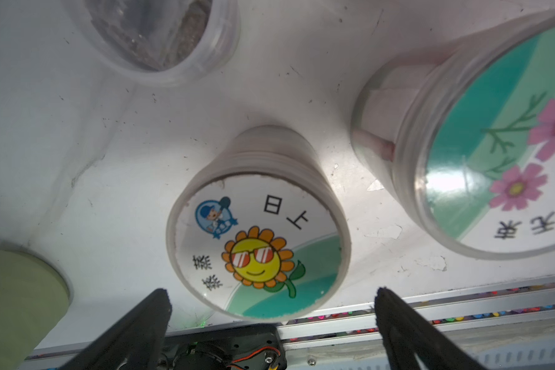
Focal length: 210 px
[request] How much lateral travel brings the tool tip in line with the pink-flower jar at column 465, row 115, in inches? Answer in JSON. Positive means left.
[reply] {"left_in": -2.4}
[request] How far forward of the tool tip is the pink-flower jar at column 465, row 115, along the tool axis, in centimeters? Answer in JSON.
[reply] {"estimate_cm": 0.7}
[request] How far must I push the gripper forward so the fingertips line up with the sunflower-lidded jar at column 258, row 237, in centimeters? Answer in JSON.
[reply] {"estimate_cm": 0.8}
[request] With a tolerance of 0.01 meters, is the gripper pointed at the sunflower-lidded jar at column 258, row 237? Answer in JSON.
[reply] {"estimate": false}
